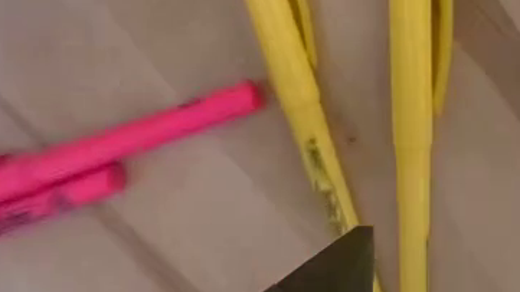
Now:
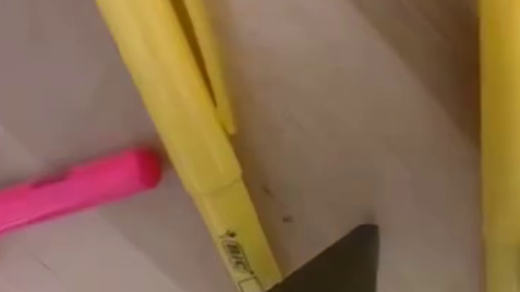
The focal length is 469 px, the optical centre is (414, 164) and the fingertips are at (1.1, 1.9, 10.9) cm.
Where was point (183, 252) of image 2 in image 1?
[275, 164]
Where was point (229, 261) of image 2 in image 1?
[310, 162]
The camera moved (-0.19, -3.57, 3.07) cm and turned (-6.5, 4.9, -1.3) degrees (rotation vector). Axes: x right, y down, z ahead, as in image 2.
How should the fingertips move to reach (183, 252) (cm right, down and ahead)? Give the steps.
Same point in image 1: (275, 164)
Lens distortion: small
Corrected for the turn = (275, 164) rotated by (6.5, -4.9, 1.3) degrees = (230, 106)
Parallax in y = 106 - 252 = -146 px
Pixels from centre = 106 - 164 = -58 px
Depth = (focal length * move down - pixels from centre * move ahead) / parallax = (469 * (-3.57) - (-58) * 3.07) / (-146) = (-1674.33 - (-178.06)) / (-146) = -1496.27 / (-146) = 10.2 cm
Right of the camera = (x - centre x) * depth / focal length = (183 - 414) * 10.2 / 469 = -5.0 cm
Down from the camera = (y - centre y) * depth / focal length = (252 - 164) * 10.2 / 469 = 1.9 cm
Offset = (right, down, depth) - fingertips = (-5.0, 1.9, 10.2) - (1.1, 1.9, 10.9) = (-6.1, 0.0, -0.7) cm
Would the fingertips close on that exact spot? no
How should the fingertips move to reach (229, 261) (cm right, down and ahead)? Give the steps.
Same point in image 1: (310, 162)
Lens distortion: small
Corrected for the turn = (310, 162) rotated by (6.5, -4.9, 1.3) degrees = (267, 105)
Parallax in y = 105 - 261 = -156 px
Pixels from centre = 105 - 164 = -59 px
Depth = (focal length * move down - pixels from centre * move ahead) / parallax = (469 * (-3.57) - (-59) * 3.07) / (-156) = (-1674.33 - (-181.13)) / (-156) = -1493.2 / (-156) = 9.6 cm
Right of the camera = (x - centre x) * depth / focal length = (229 - 414) * 9.6 / 469 = -3.8 cm
Down from the camera = (y - centre y) * depth / focal length = (261 - 164) * 9.6 / 469 = 2.0 cm
Offset = (right, down, depth) - fingertips = (-3.8, 2.0, 9.6) - (1.1, 1.9, 10.9) = (-4.9, 0.1, -1.3) cm
Would the fingertips close on that exact spot? maybe
